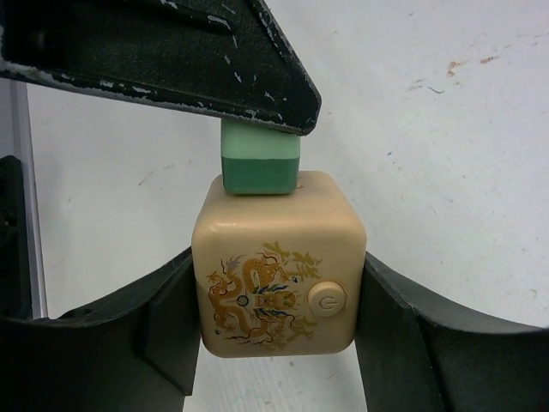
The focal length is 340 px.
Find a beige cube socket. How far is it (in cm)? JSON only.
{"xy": [279, 259], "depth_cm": 10.5}
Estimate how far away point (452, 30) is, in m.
0.37
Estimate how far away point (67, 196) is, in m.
0.36
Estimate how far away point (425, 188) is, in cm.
29.6
